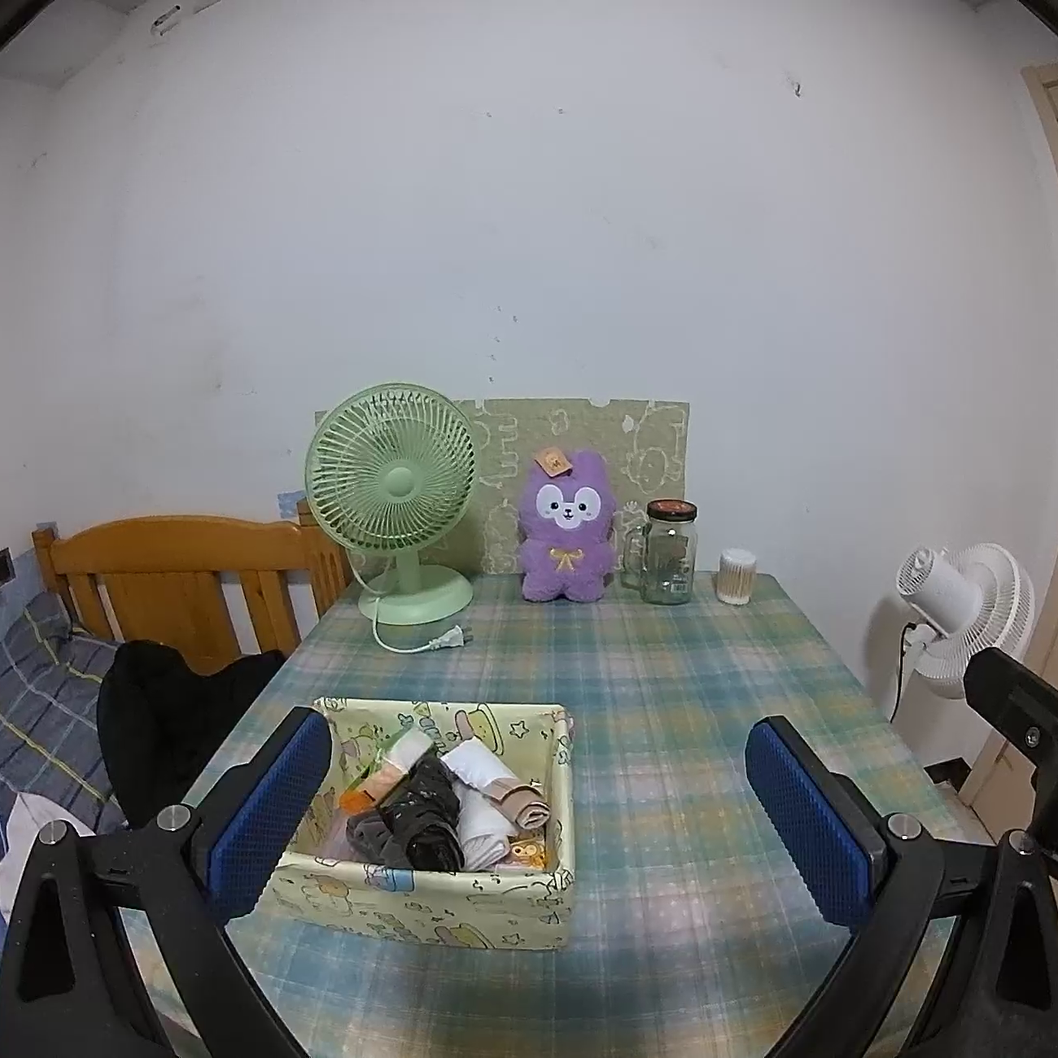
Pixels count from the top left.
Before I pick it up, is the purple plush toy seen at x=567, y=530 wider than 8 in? No.
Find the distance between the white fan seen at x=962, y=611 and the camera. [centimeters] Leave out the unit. 61.2
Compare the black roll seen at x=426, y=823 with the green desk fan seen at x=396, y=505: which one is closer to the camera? black roll
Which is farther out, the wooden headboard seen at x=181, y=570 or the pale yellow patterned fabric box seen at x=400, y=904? wooden headboard
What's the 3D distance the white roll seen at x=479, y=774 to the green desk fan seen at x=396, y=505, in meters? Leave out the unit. 0.357
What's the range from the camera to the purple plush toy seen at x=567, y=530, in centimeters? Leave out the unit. 70.1
